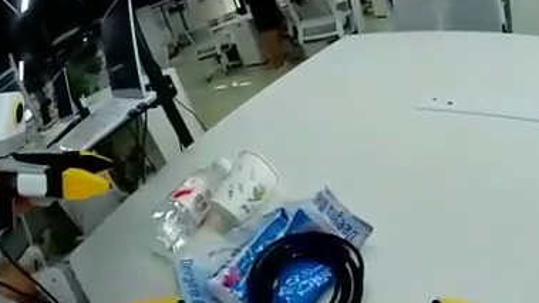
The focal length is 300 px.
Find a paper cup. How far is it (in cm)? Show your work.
Location: (252, 178)
Opposite edges: (219, 215), (266, 160)
Size in pixels = √((266 − 219)² + (215 − 160)²) = 72 px
Physical size ≈ 9.2 cm
Depth = focal length × physical size ÷ size in pixels = 300 × 9.2 ÷ 72 = 38.3 cm
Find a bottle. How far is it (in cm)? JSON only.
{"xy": [179, 214], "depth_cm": 38.2}
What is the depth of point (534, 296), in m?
0.188
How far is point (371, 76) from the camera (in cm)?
68.9
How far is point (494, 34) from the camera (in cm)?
77.0
